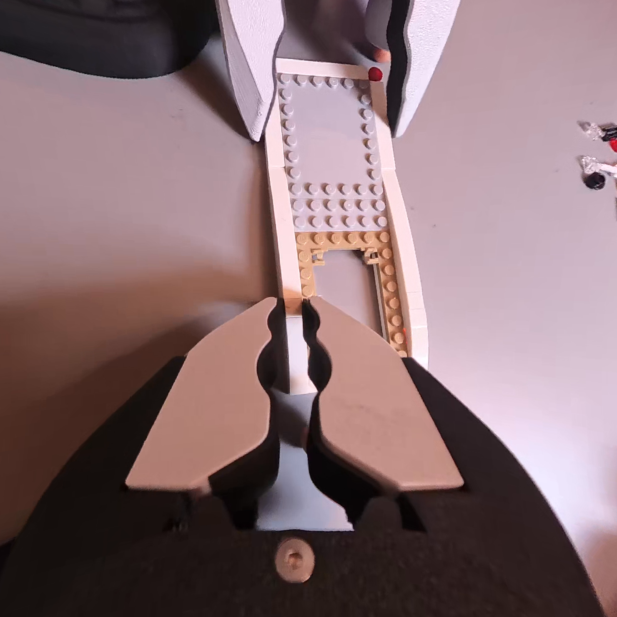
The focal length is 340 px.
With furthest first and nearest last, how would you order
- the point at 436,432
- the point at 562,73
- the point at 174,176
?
the point at 562,73 > the point at 174,176 > the point at 436,432

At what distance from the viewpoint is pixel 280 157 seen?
161 mm

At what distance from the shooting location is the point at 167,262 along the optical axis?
145 mm

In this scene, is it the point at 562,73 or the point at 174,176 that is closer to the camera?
the point at 174,176

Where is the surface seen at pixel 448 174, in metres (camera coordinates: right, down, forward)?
(0.075, -0.071, 0.189)

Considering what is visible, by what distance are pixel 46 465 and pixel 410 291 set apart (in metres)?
0.164

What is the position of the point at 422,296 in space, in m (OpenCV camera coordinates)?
(0.057, -0.005, 0.172)

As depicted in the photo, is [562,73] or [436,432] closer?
[436,432]

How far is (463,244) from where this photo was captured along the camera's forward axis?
0.601ft

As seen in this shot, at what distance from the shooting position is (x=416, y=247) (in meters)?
0.176

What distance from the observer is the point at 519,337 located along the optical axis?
0.180 meters

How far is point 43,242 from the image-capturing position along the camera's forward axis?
0.441 feet

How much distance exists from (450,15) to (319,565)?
0.196 m

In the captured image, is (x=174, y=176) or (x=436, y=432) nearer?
(x=436, y=432)

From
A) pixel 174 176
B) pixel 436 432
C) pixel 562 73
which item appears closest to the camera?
pixel 436 432

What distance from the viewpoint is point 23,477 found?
11.7cm

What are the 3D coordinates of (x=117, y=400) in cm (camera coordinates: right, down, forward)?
(-7.7, 3.8, 12.9)

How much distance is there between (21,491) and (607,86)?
381mm

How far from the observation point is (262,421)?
2.92 inches

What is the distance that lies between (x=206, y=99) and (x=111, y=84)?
4.2 cm

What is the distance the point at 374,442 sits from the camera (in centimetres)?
7.1

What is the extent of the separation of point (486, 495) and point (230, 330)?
0.077 meters

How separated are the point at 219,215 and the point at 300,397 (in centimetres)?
9.0
